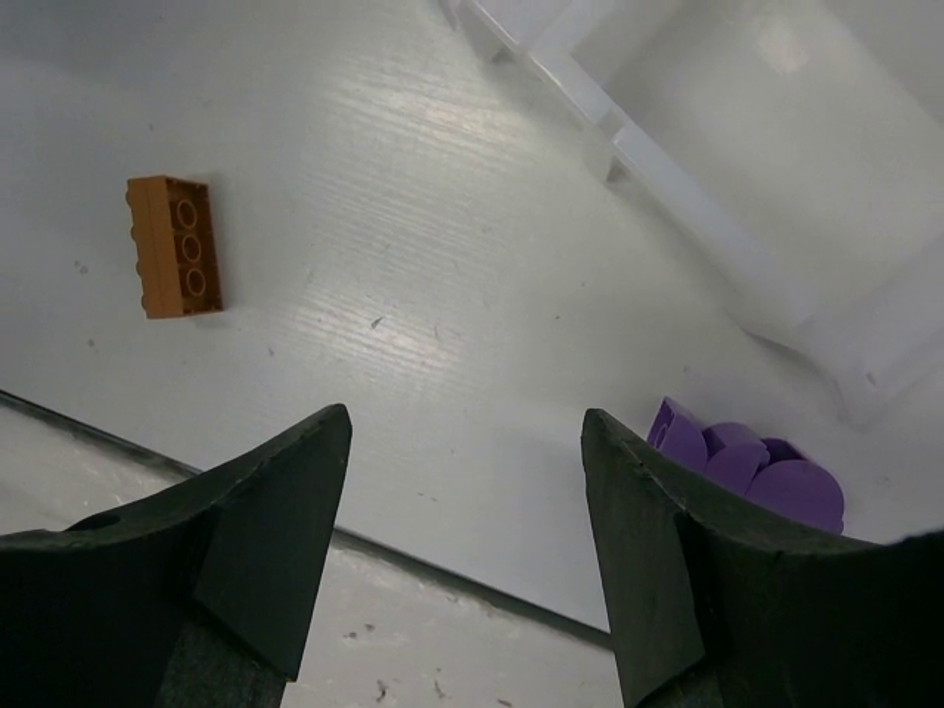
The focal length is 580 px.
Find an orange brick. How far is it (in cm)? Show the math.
Pixel: (176, 245)
Endpoints: (164, 176), (183, 315)
Size in pixels = √((183 - 164)² + (315 - 176)²) = 140 px
True size ≈ 6.2 cm
Depth = focal length · true size / size in pixels = 580 · 6.2 / 140 = 25.7 cm
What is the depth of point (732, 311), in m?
0.25
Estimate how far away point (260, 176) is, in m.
0.28
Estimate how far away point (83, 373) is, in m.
0.31
